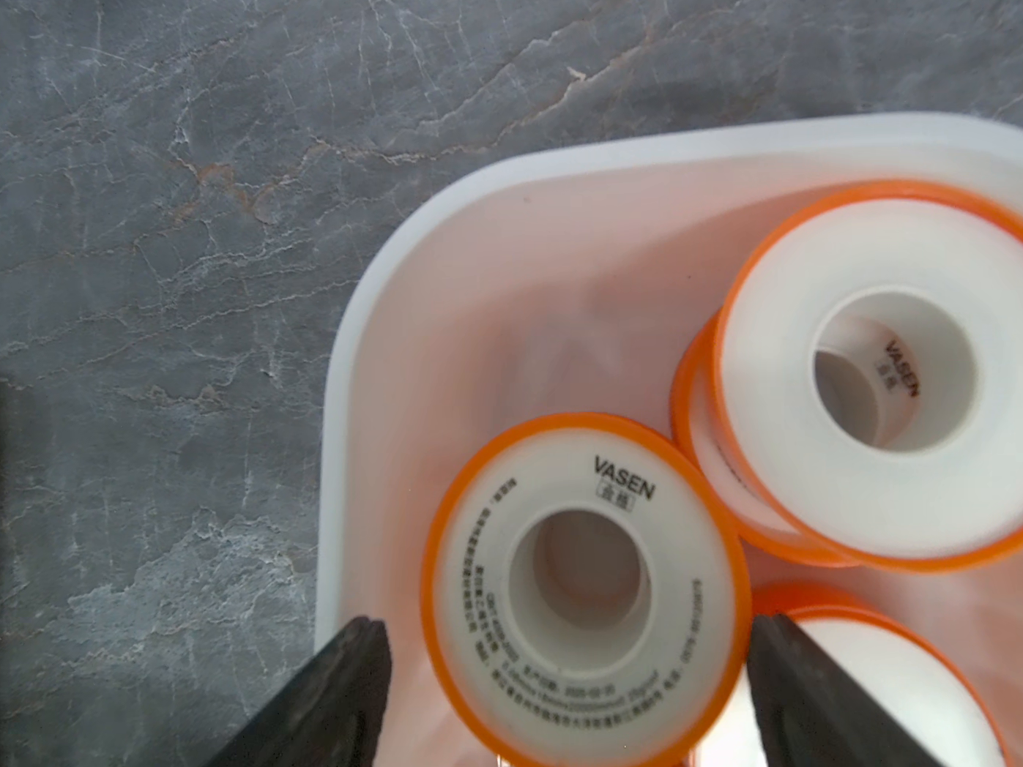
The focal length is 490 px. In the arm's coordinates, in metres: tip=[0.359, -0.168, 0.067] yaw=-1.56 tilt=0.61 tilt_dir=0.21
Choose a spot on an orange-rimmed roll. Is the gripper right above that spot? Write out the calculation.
Orange-rimmed roll: at (553, 501)
Going straight down, the gripper lands at: (576, 605)
Gap right in the picture ≈ -0.005 m
Gap up in the picture ≈ 0.022 m
Picture right, in the arm's axes = (cos(yaw), sin(yaw)) = (cos(-1.56), sin(-1.56)) = (0.011, -1.000)
Picture up, in the arm's axes = (-sin(yaw), cos(yaw)) = (1.000, 0.011)
Move = gap right * picture right + gap up * picture up = -0.005 * (0.011, -1.000) + 0.022 * (1.000, 0.011) = (0.022, 0.005) m
Goal = tip + move = (0.359, -0.168) + (0.022, 0.005) = (0.381, -0.163) m
Distance to move = sqrt(0.022^2 + 0.005^2) = 0.023 m
Lined up (within 0.02 m)? 0.023 >= 0.02, so no
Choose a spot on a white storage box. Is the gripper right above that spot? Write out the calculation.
White storage box: at (606, 300)
Going straight down, the gripper lands at: (576, 605)
Gap right in the picture ≈ 0.006 m
Gap up in the picture ≈ 0.073 m
Picture right, in the arm's axes = (cos(yaw), sin(yaw)) = (cos(-1.56), sin(-1.56)) = (0.011, -1.000)
Picture up, in the arm's axes = (-sin(yaw), cos(yaw)) = (1.000, 0.011)
Move = gap right * picture right + gap up * picture up = 0.006 * (0.011, -1.000) + 0.073 * (1.000, 0.011) = (0.073, -0.005) m
Goal = tip + move = (0.359, -0.168) + (0.073, -0.005) = (0.432, -0.173) m
Distance to move = sqrt(0.073^2 + (-0.005)^2) = 0.073 m
Lined up (within 0.02 m)? 0.073 >= 0.02, so no
